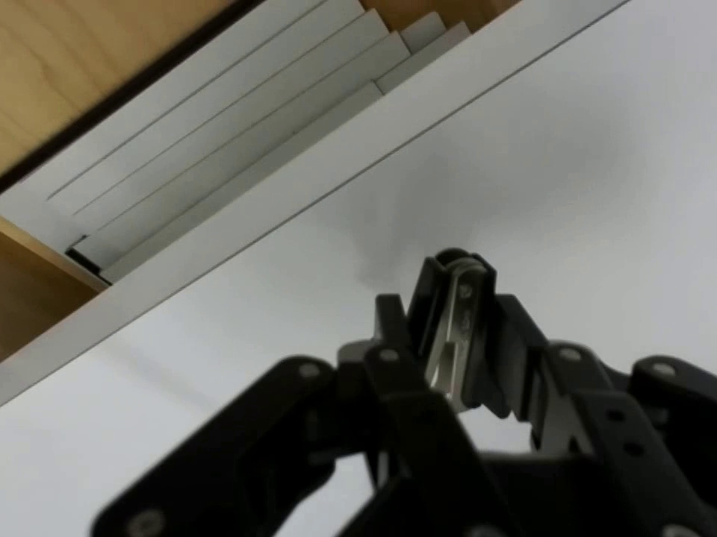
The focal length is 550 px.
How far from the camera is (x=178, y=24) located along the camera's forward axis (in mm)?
296

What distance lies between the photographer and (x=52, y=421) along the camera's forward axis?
0.913 ft

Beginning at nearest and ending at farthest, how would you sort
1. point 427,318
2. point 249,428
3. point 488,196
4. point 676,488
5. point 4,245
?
1. point 676,488
2. point 249,428
3. point 427,318
4. point 488,196
5. point 4,245

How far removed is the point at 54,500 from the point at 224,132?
0.250 metres

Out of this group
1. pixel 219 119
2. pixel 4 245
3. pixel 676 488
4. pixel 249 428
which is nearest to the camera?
pixel 676 488

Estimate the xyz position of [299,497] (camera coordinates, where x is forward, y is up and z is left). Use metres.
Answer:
(0.114, -0.048, 0.012)

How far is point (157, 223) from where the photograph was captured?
1.190ft

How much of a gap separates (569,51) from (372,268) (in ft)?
0.345

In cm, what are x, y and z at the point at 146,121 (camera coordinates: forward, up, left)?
(31.9, 8.7, 12.5)

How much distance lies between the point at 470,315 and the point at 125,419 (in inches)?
8.16

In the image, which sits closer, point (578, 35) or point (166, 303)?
point (578, 35)

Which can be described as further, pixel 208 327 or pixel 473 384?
pixel 208 327

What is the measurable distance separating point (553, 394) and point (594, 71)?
11.6 cm

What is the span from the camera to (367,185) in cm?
19.8

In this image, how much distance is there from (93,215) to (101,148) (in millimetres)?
50

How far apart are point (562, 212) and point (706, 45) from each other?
70 mm

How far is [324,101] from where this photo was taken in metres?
0.316

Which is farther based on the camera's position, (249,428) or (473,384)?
(473,384)

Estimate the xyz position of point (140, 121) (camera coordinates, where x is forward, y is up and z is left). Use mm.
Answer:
(319, 87, 128)

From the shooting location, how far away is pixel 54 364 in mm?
256

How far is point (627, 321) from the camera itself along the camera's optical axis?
26.2 cm

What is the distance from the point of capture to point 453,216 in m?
0.212

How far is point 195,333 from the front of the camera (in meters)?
0.244
